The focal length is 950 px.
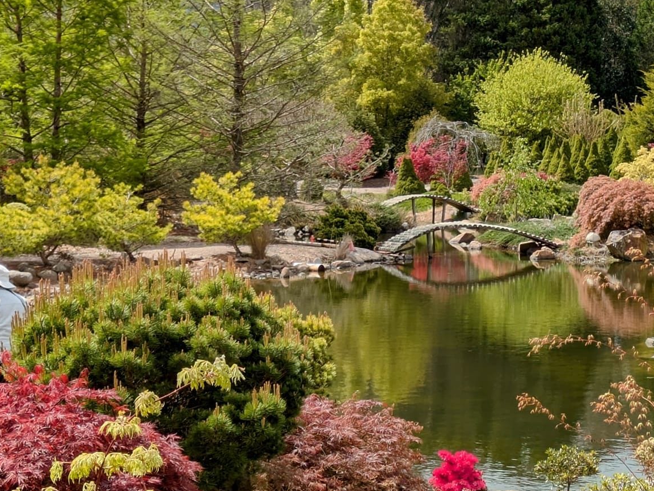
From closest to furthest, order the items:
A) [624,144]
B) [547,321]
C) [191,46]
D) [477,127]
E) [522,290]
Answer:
[547,321] < [522,290] < [191,46] < [624,144] < [477,127]

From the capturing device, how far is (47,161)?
17.4 metres

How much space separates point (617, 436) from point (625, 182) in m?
13.6

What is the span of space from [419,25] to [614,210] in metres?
16.1

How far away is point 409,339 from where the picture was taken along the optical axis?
42.2 ft

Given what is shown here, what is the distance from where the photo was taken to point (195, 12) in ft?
72.4

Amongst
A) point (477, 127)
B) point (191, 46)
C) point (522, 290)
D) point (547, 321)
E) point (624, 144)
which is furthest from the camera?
point (477, 127)

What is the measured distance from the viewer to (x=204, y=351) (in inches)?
212

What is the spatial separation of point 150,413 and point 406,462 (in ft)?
8.14

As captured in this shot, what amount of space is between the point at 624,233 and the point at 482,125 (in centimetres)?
1166

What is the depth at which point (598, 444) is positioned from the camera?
8406mm

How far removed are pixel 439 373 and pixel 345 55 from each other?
84.3 ft

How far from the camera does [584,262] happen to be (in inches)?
788

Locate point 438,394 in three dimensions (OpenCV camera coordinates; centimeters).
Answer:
(120, 160, 1017)

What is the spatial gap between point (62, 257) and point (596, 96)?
21743 mm

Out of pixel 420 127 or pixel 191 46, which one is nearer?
pixel 191 46

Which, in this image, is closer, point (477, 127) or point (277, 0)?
point (277, 0)

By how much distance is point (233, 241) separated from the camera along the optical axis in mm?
19124

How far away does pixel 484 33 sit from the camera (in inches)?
1457

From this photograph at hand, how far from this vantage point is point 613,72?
37.0 meters

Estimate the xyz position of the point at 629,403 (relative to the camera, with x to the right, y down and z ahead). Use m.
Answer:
(3.11, 1.62, 9.65)

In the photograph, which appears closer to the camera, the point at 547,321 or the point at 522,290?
the point at 547,321

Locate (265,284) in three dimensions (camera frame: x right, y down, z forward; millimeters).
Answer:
(-1105, 702, 17213)
